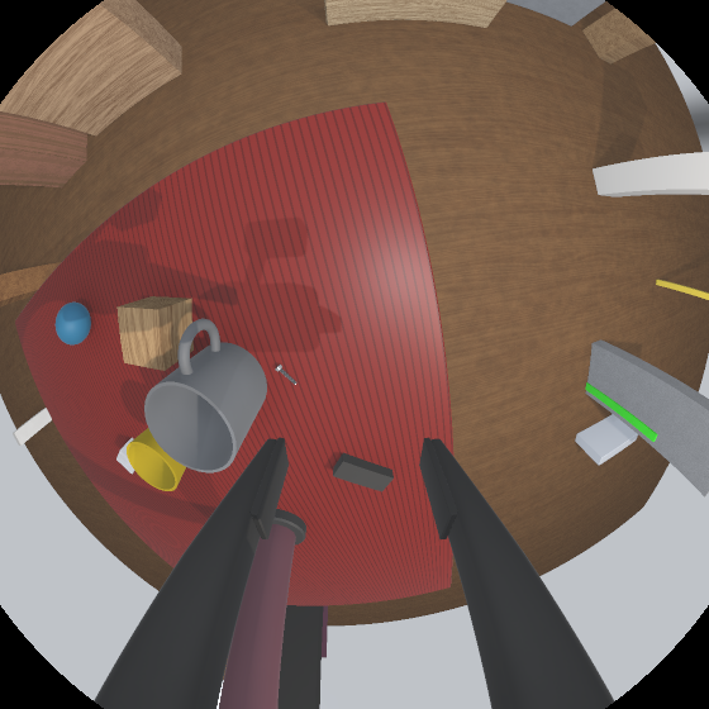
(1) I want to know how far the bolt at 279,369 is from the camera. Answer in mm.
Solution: That's 266 mm.
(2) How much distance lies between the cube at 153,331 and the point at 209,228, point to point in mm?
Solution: Estimated: 113 mm.
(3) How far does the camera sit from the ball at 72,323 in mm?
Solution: Depth: 201 mm.
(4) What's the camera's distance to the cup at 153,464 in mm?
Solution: The cup at 153,464 sits about 223 mm away.
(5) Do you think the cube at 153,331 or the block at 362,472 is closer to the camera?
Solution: The cube is in front.
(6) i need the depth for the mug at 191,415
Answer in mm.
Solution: Around 249 mm.
